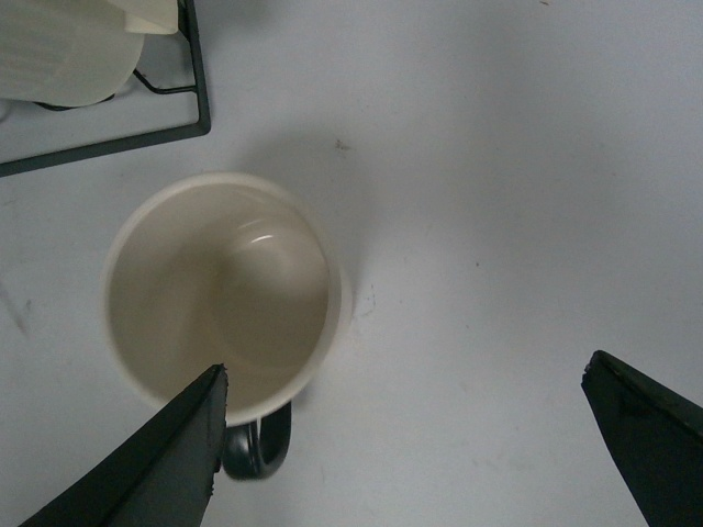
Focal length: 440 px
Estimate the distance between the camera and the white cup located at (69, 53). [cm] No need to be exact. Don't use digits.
Seventeen centimetres.

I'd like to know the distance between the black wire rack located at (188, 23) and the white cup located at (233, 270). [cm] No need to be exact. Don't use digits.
Sixteen centimetres.

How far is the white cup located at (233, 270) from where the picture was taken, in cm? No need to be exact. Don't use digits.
Twenty-six centimetres.

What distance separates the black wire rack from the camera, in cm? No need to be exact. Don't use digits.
Twenty-seven centimetres.

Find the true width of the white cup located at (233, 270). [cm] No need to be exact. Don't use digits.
Nine centimetres.

